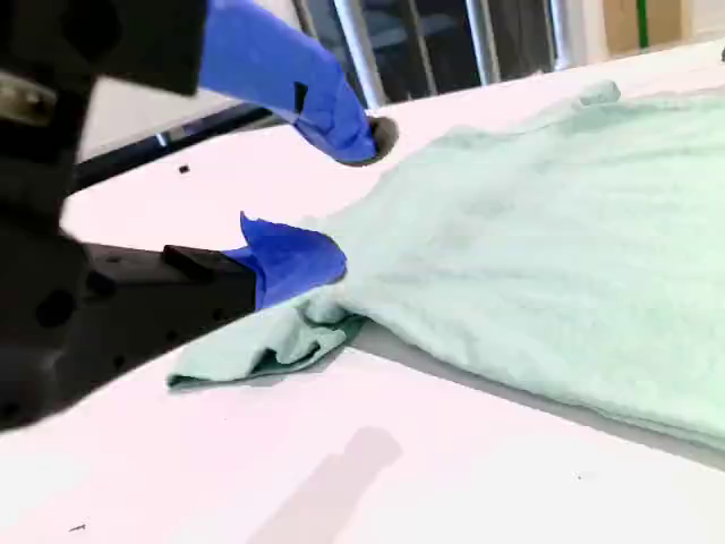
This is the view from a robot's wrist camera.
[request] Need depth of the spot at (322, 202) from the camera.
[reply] 0.336 m
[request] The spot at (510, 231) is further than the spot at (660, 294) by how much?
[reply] 0.063 m
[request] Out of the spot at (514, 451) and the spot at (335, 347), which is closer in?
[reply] the spot at (514, 451)
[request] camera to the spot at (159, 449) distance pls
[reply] 0.147 m
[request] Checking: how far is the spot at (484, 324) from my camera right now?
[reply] 0.142 m
